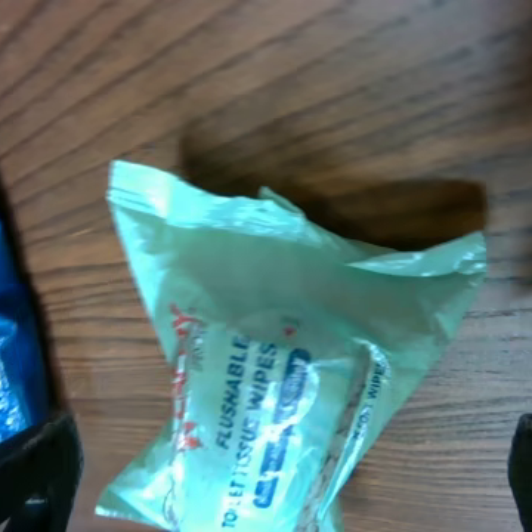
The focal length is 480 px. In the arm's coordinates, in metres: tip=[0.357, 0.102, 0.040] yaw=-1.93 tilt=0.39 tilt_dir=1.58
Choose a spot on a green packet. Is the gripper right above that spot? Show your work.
Green packet: pixel (305, 316)
Where the gripper would land: (312, 394)
Gap right in the image ≈ -0.005 m
Gap up in the image ≈ 0.015 m
Image right, in the arm's axes = (cos(yaw), sin(yaw)) = (cos(-1.93), sin(-1.93)) = (-0.352, -0.936)
Image up, in the arm's axes = (-sin(yaw), cos(yaw)) = (0.936, -0.352)
Move = gap right * image right + gap up * image up = -0.005 * (-0.352, -0.936) + 0.015 * (0.936, -0.352) = (0.016, -0.001) m
Target = tip + move = (0.357, 0.102) + (0.016, -0.001) = (0.373, 0.101) m
Distance to move = sqrt(0.016^2 + (-0.001)^2) = 0.016 m
Lined up (within 0.02 m)? 0.016 < 0.02, so yes
